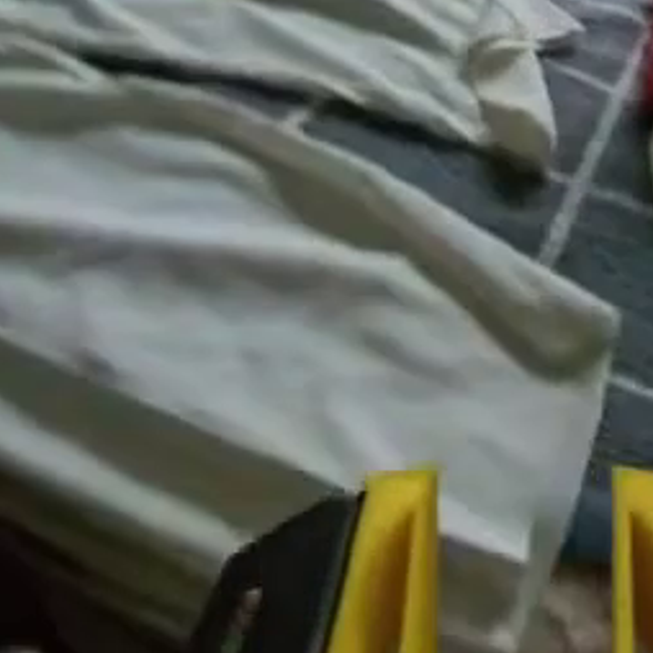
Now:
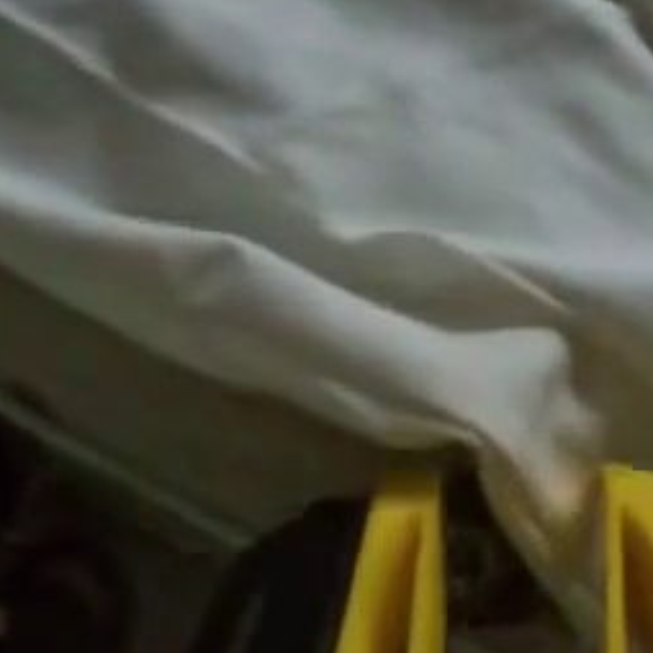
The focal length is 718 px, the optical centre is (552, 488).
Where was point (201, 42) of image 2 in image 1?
[138, 351]
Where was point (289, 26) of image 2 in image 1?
[187, 332]
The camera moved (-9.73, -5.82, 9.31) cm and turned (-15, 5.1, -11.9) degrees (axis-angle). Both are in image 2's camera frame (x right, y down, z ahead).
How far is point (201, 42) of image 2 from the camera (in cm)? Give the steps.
In image 1: (138, 351)
Lens distortion: too large to triangulate
Estimated depth ≈ 15.0 cm
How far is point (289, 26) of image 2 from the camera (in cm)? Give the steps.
In image 1: (187, 332)
Lens distortion: too large to triangulate
Estimated depth ≈ 16.2 cm
